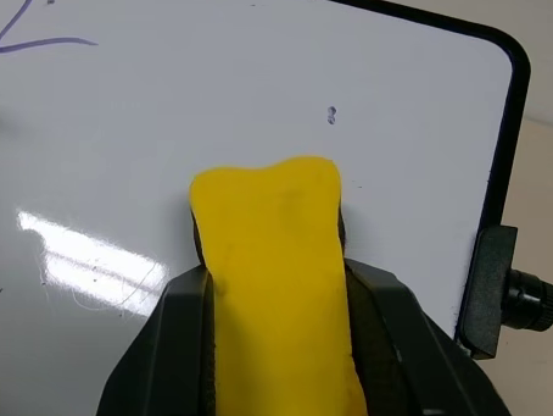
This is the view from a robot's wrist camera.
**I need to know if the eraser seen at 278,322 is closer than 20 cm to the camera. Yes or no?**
yes

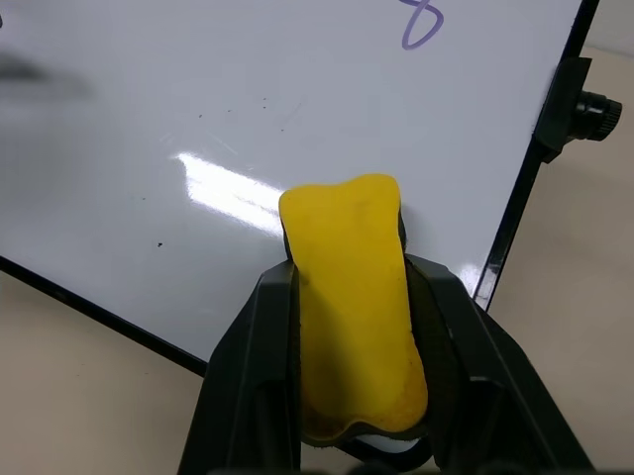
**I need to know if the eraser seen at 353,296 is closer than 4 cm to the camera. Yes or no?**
no

